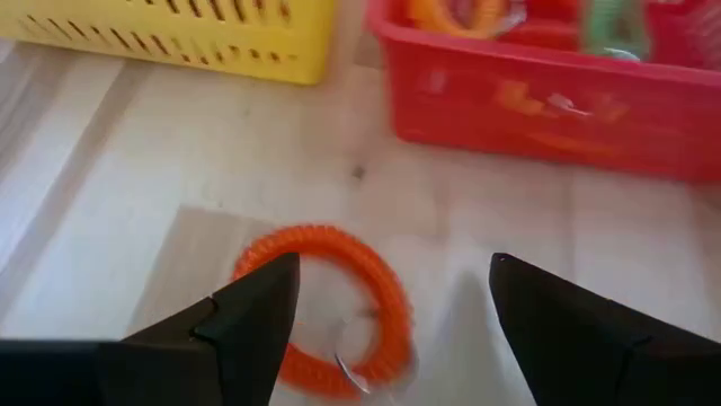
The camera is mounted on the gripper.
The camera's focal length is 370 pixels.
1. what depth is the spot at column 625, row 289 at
121 millimetres
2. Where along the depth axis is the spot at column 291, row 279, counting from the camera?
95 millimetres
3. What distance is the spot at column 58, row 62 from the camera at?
142 millimetres
